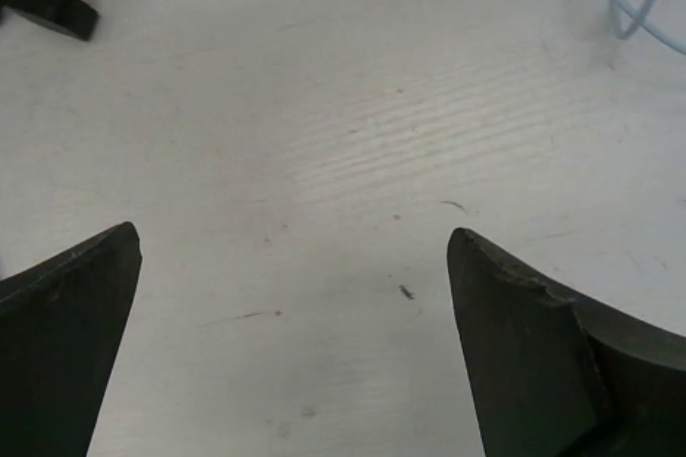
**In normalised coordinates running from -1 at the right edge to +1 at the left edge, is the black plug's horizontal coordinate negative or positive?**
positive

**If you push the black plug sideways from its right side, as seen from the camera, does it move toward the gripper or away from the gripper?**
away from the gripper

